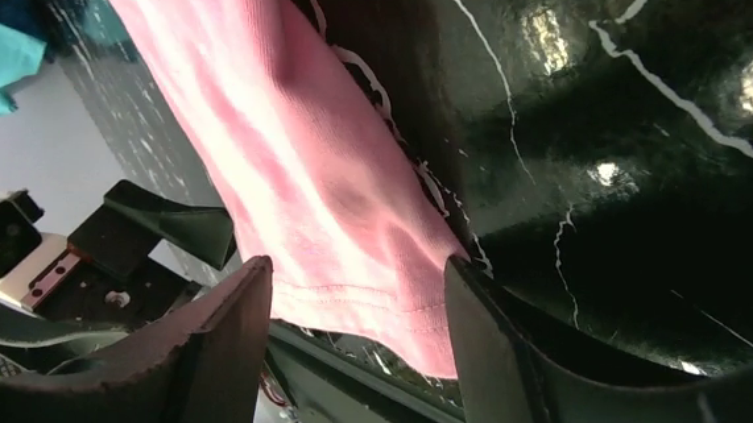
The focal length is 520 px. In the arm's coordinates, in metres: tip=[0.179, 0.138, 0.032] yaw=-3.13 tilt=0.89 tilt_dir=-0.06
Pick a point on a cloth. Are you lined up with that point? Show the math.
Cloth: at (319, 187)
Spot straight below the gripper: (387, 243)
Gap right in the picture ≈ -0.023 m
Gap up in the picture ≈ 0.010 m
Picture right, in the arm's axes = (cos(yaw), sin(yaw)) = (cos(-3.13), sin(-3.13)) = (-1.000, -0.012)
Picture up, in the arm's axes = (-sin(yaw), cos(yaw)) = (0.012, -1.000)
Move = gap right × picture right + gap up × picture up = -0.023 × (-1.000, -0.012) + 0.010 × (0.012, -1.000) = (0.023, -0.010) m
New position = tip + move = (0.179, 0.138) + (0.023, -0.010) = (0.202, 0.128) m
Distance to move = √(0.023² + (-0.010)²) = 0.025 m
Lined up (within 0.02 m)? 0.025 ≥ 0.02, so no
